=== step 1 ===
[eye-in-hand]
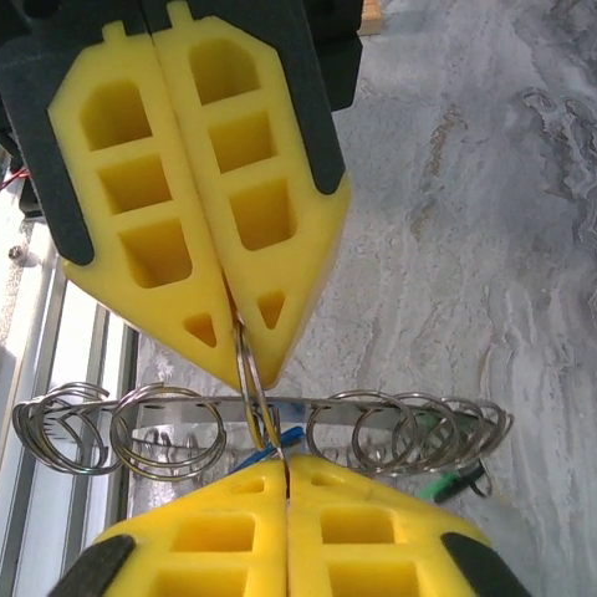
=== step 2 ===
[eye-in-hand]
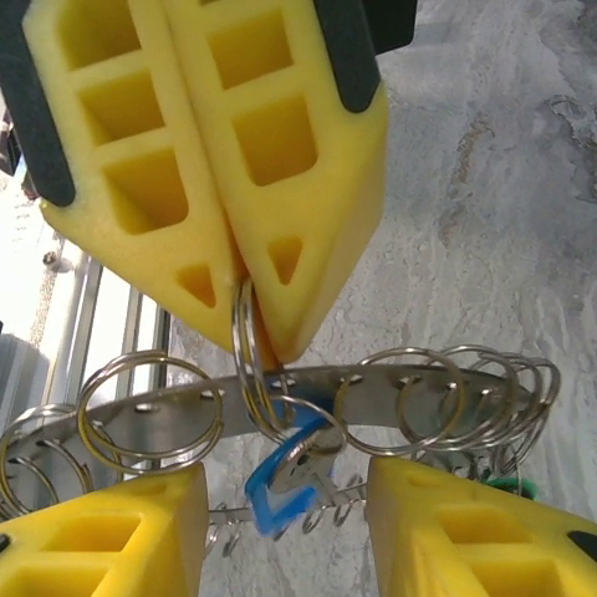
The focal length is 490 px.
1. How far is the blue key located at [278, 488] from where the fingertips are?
approximately 0.2 cm
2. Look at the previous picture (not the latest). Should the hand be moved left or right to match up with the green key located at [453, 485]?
right
